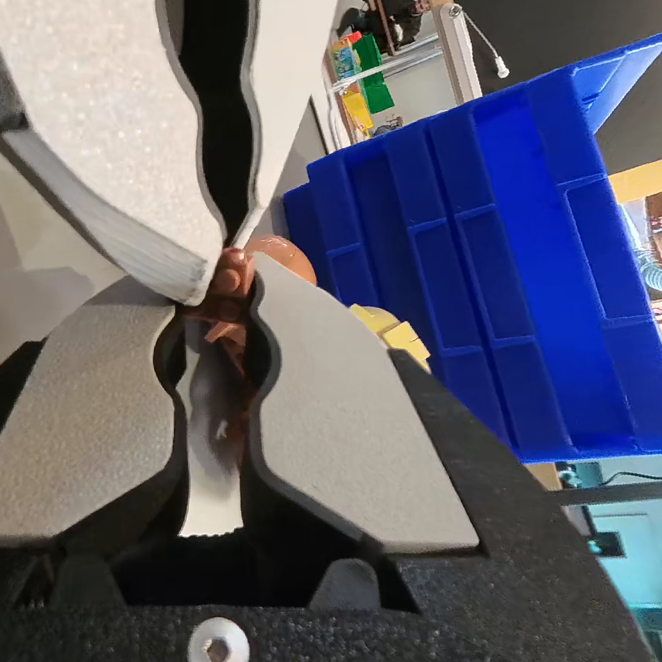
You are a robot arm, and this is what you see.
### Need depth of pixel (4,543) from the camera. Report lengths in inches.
2.3 in

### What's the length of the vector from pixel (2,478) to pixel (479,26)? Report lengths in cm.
68.6 cm

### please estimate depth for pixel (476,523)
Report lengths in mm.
74 mm

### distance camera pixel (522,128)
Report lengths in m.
0.316 m

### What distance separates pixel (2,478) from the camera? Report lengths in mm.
63 mm

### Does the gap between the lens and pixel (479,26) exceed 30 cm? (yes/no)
yes

